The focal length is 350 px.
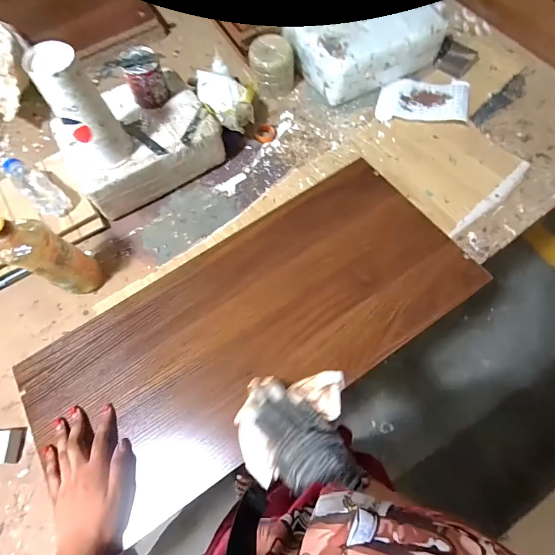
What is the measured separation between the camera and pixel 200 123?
0.635m

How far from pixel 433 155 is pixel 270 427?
1.951 ft

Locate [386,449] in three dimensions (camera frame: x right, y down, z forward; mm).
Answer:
(401, 634, 1294)

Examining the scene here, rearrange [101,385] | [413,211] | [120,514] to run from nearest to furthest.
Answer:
1. [120,514]
2. [101,385]
3. [413,211]

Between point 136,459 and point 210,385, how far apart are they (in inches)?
5.49

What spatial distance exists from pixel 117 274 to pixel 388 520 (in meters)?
0.574

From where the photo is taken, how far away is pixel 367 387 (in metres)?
1.351

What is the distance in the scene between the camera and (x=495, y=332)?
1.494 metres

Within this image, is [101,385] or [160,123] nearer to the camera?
[101,385]

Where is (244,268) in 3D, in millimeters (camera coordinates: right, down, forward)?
(-57, -16, 605)

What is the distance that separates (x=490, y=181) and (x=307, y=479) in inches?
23.69

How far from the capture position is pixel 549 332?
144.2 cm

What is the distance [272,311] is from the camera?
571 millimetres

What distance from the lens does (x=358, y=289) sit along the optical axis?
1.868ft

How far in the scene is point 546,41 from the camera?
817mm

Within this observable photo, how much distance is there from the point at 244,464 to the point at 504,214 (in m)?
0.603

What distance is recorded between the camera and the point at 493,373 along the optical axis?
1.389m

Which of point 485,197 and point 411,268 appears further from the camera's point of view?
point 485,197

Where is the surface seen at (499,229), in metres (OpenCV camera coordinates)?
(0.393, -0.085, 0.619)

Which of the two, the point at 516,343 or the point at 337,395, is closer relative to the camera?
the point at 337,395

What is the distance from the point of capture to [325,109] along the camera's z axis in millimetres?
768

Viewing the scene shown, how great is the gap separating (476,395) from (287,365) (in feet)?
3.764

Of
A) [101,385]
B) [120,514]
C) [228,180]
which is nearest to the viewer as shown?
[120,514]
